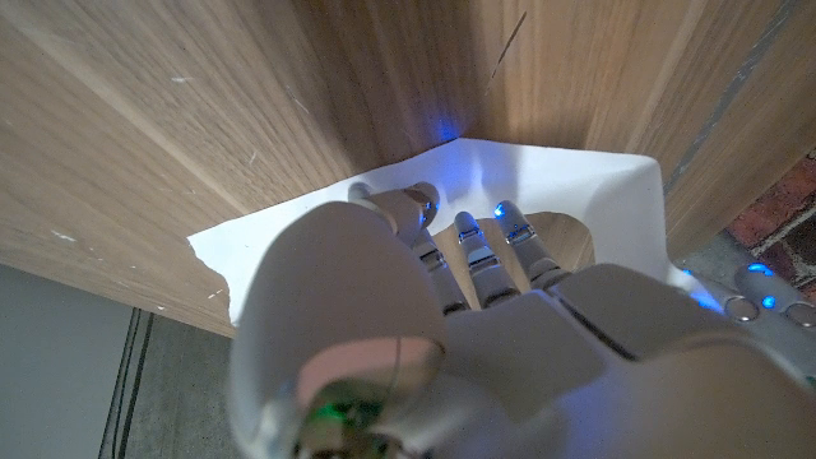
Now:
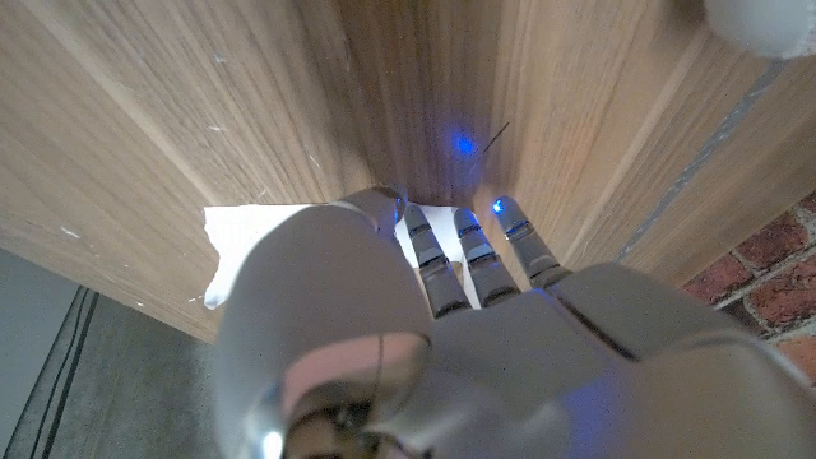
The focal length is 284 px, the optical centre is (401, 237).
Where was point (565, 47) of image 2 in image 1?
out of view
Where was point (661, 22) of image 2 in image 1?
out of view
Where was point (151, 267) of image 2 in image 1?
[160, 265]
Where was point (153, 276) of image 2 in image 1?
[165, 275]
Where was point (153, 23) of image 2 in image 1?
out of view
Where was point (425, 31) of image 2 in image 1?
out of view
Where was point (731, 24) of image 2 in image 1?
out of view
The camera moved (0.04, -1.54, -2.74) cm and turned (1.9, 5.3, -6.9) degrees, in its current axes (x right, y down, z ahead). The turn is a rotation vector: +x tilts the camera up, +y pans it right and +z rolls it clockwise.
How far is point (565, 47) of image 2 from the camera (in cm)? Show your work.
Same point in image 1: out of view, so can't triangulate
Estimated depth ≈ 14.4 cm
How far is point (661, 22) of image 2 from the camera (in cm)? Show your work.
Same point in image 1: out of view, so can't triangulate
Estimated depth ≈ 14.7 cm
